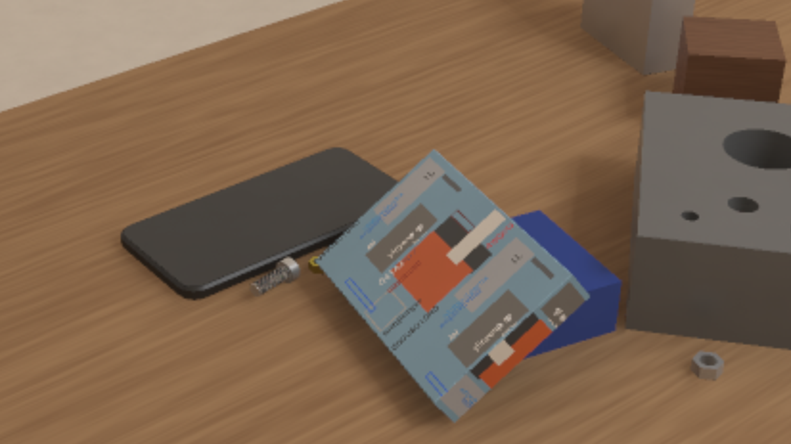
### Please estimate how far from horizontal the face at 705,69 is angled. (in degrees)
90°

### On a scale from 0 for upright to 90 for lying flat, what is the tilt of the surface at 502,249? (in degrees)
54°

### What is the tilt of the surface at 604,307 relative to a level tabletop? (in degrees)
90°

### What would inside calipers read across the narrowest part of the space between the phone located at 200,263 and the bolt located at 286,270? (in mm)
5 mm

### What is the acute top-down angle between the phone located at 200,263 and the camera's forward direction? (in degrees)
49°

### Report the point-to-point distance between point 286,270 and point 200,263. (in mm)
46 mm

